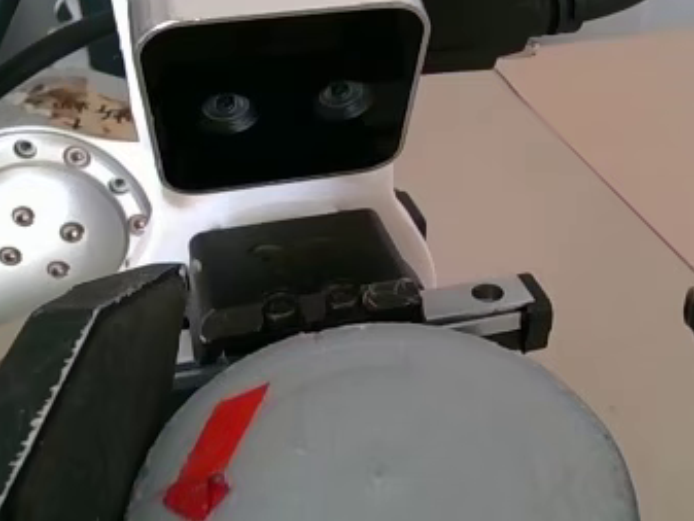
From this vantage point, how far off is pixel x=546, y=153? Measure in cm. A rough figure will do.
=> Approximately 56 centimetres
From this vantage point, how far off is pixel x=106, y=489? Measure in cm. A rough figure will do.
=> Approximately 7 centimetres
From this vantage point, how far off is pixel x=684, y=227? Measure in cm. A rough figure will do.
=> Approximately 48 centimetres
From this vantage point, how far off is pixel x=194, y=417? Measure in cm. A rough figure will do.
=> Approximately 9 centimetres
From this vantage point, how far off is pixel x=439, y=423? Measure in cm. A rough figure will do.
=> Approximately 8 centimetres
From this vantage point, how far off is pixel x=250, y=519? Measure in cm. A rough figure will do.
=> Approximately 8 centimetres
